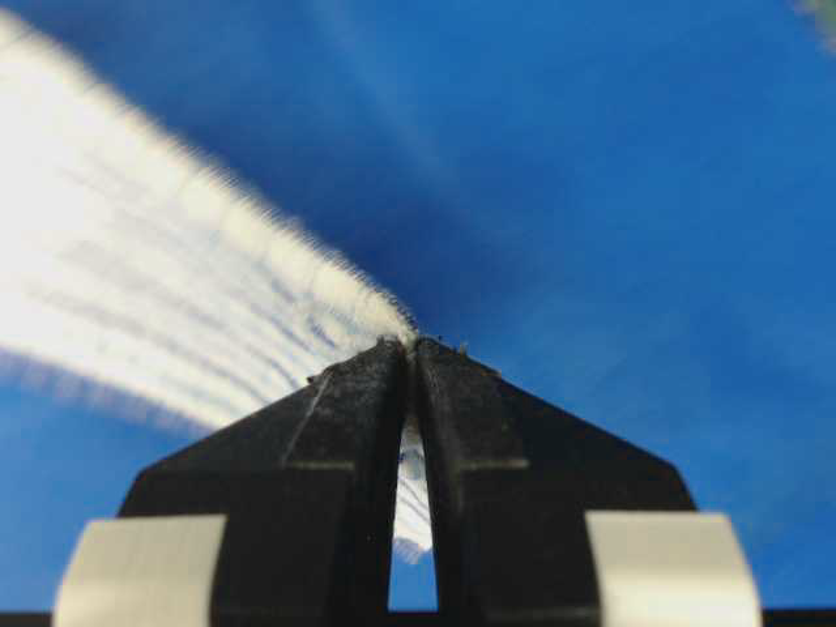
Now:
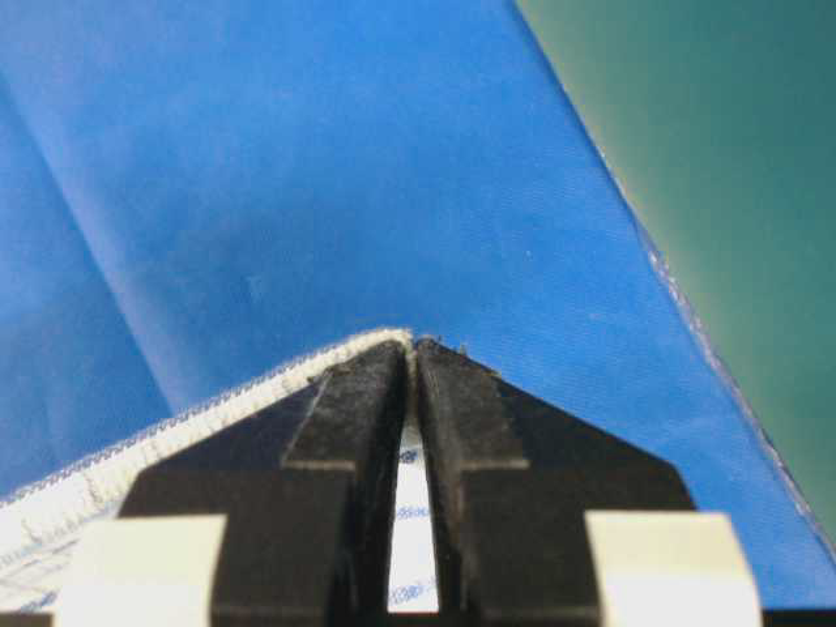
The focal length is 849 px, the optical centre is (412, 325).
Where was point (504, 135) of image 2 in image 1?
out of view
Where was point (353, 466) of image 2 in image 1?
on the gripper
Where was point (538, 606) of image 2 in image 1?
on the gripper
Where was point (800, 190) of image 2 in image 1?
out of view
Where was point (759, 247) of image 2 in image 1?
out of view
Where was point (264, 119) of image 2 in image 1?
out of view
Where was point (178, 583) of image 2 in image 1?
on the gripper
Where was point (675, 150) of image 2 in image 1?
out of view
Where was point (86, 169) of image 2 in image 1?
out of view
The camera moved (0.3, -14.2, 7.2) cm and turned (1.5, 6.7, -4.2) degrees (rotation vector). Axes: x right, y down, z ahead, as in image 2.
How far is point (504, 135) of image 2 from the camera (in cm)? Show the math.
Same point in image 1: out of view, so can't triangulate
Depth ≈ 30.5 cm
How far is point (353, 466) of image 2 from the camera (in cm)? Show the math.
Same point in image 1: it moves with the camera, so can't triangulate
Depth ≈ 9.2 cm
